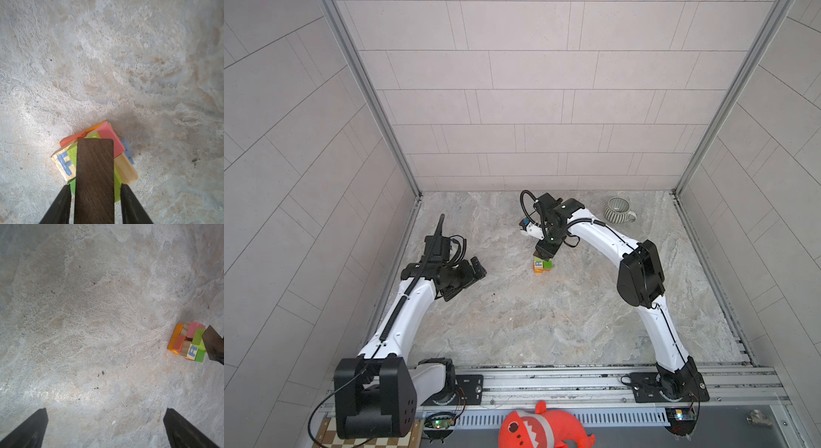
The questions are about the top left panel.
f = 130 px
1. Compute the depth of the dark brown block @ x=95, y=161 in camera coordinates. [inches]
3.9 inches
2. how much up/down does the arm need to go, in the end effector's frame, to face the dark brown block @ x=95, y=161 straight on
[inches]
Up by 0.6 inches
